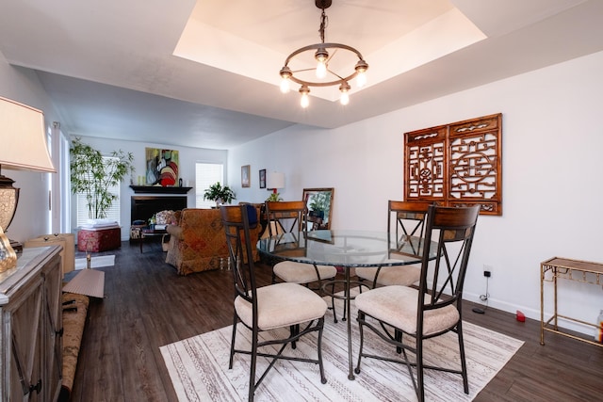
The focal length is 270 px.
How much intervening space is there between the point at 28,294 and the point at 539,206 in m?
3.57

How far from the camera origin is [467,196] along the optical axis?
118 inches

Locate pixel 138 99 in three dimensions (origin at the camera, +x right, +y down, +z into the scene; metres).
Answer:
(-2.47, -1.55, 4.10)

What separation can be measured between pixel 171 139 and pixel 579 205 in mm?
7586

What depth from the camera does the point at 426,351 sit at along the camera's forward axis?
2041mm

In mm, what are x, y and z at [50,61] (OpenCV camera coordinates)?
(-2123, -1179, 2283)

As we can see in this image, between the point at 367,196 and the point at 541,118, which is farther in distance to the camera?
the point at 367,196

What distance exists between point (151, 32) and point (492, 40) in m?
2.49

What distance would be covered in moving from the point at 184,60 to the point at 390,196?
2.88m

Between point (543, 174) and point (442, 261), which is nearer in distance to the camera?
point (543, 174)

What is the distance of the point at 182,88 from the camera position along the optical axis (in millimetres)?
2852

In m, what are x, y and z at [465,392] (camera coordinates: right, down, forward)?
(0.98, 1.14, 1.61)

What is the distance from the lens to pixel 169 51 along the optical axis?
2141 mm

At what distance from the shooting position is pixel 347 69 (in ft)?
10.3

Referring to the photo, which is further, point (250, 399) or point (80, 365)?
point (80, 365)

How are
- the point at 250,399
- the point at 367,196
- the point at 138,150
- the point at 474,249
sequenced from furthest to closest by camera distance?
1. the point at 138,150
2. the point at 367,196
3. the point at 474,249
4. the point at 250,399

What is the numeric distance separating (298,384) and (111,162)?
24.0 ft

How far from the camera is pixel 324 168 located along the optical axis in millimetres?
4895

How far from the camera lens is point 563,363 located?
1.90m

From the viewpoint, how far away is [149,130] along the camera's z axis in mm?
6012

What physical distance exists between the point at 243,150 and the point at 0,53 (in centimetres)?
560

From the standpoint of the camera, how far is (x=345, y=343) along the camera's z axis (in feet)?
7.13

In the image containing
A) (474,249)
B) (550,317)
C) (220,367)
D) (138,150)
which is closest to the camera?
(220,367)
